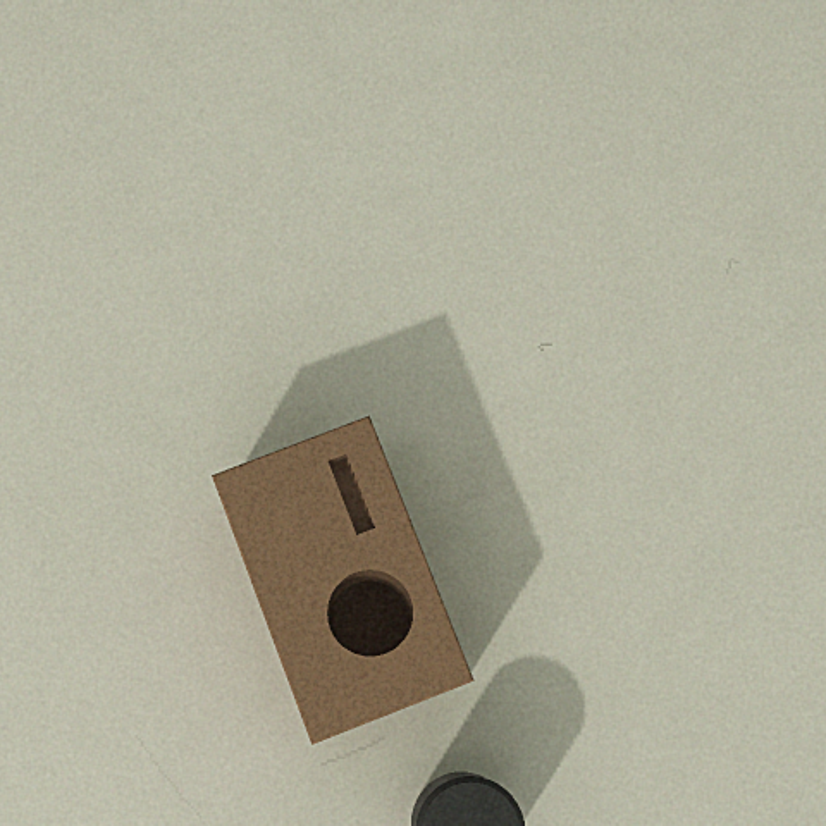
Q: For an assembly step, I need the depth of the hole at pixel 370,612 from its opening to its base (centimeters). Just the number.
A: 3
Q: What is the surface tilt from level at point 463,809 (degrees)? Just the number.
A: 0
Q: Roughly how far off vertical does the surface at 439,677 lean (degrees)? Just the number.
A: 90
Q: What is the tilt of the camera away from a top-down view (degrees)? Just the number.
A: 11
